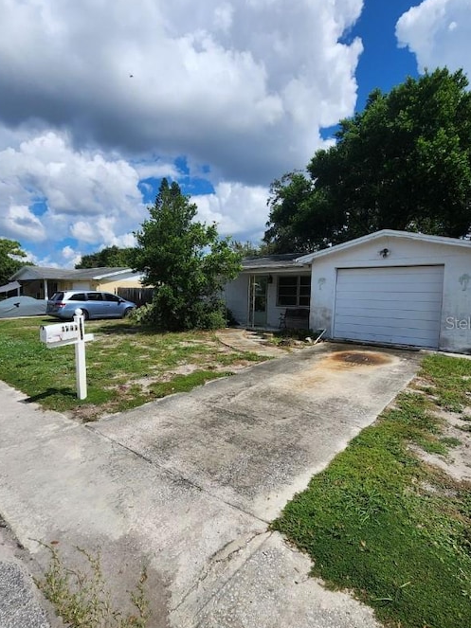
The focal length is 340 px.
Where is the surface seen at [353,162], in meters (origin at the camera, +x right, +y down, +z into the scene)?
(5.99, -7.71, 18.11)

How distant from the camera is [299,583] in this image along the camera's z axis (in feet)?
6.50

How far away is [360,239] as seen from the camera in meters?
10.1

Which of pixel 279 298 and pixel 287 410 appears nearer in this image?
pixel 287 410

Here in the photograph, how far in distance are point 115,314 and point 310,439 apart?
15446 millimetres

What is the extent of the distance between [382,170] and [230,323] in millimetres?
10495

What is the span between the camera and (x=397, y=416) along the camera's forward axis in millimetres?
4564

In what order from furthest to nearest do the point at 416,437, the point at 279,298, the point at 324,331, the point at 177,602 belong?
the point at 279,298
the point at 324,331
the point at 416,437
the point at 177,602

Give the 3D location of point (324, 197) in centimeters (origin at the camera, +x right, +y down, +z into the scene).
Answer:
(463, -609, 1850)

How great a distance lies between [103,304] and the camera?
1692cm

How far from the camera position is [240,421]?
4.35 meters

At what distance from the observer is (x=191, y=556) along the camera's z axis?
2.14m

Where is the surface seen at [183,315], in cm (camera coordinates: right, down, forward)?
(-194, 9, 1253)

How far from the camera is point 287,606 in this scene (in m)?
1.83

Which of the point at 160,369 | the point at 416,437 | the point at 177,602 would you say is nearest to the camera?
the point at 177,602

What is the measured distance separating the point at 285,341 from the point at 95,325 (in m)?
8.65

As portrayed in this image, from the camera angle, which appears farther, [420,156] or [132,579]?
[420,156]

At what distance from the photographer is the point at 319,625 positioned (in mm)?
1736

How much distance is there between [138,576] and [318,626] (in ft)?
3.38

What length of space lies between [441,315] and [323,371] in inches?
167

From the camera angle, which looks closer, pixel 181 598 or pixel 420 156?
pixel 181 598

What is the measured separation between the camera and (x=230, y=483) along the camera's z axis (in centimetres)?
297

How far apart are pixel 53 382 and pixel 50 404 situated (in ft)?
3.90
